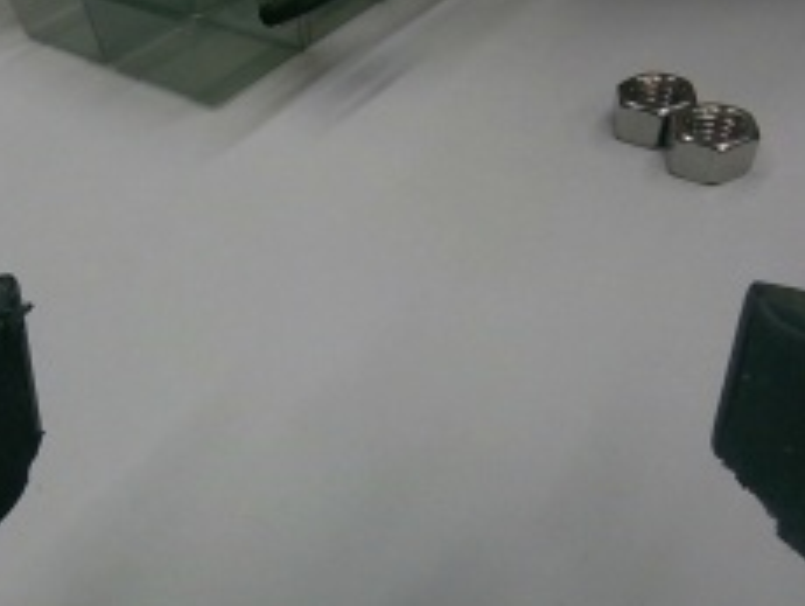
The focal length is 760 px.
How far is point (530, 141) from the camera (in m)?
0.232
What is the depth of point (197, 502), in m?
0.159
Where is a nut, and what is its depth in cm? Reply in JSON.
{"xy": [712, 127], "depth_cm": 20.7}
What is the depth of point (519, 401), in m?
0.166
